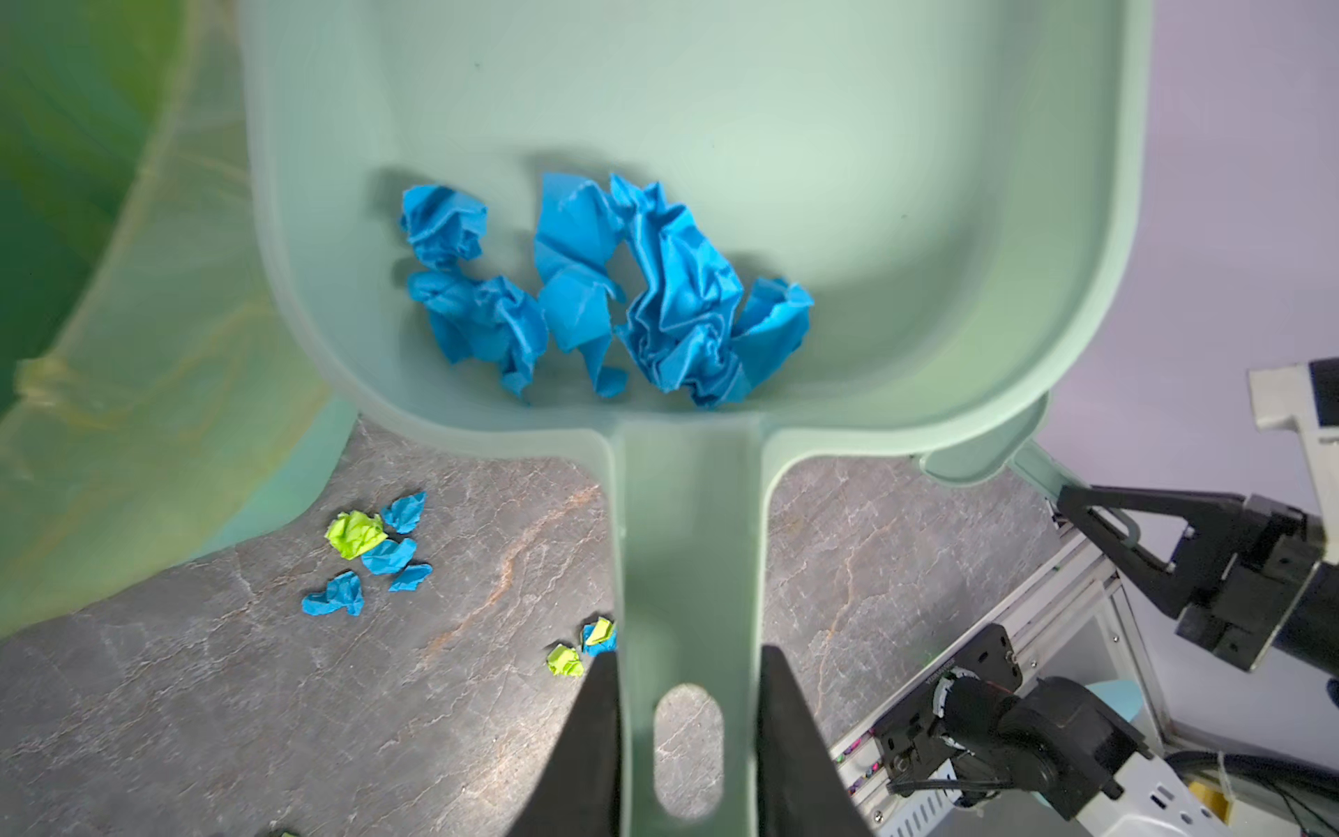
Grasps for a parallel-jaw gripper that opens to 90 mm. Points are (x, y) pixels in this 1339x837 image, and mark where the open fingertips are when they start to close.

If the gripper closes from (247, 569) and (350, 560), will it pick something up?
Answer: No

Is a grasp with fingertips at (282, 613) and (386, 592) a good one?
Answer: Yes

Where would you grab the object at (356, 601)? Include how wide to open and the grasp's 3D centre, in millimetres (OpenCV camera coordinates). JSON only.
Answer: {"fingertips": [[286, 598], [384, 598]], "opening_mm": 58, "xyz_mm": [-237, 121, 326]}

